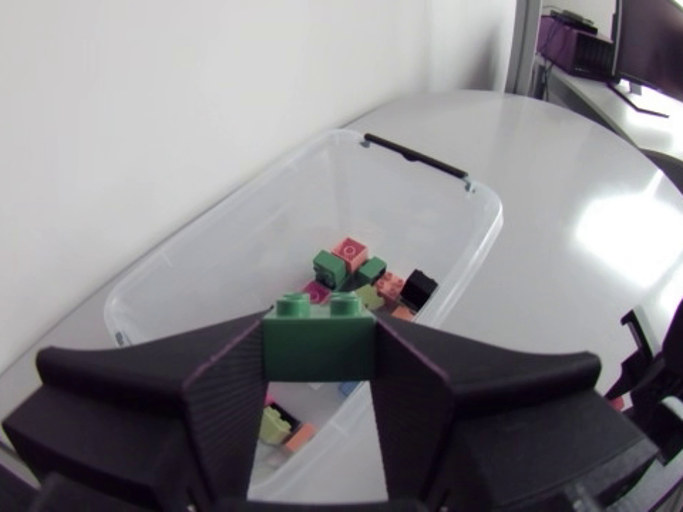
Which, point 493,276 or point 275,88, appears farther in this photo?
point 275,88

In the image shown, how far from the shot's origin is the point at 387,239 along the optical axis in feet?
1.20

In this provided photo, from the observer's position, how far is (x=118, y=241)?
42.0 centimetres

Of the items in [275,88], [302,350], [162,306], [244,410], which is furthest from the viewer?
[275,88]

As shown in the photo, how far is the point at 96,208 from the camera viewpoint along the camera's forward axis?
0.36 meters

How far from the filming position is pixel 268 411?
0.861 ft

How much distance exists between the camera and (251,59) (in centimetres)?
42.2

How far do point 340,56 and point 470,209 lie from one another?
0.47 m

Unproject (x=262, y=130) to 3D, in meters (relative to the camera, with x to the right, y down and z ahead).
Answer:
(-0.137, -0.220, 0.522)

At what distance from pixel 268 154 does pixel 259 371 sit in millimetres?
537

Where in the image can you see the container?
[481, 214]

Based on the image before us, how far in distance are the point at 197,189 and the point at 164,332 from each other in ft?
1.03

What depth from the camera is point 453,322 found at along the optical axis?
36.2 centimetres

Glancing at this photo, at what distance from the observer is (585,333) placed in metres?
0.33

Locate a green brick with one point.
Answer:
(319, 342)

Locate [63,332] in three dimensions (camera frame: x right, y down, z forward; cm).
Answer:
(-44.2, 13.5, 36.6)

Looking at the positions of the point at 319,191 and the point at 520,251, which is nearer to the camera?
the point at 319,191

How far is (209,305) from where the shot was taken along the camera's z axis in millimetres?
276

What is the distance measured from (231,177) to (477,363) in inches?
21.51
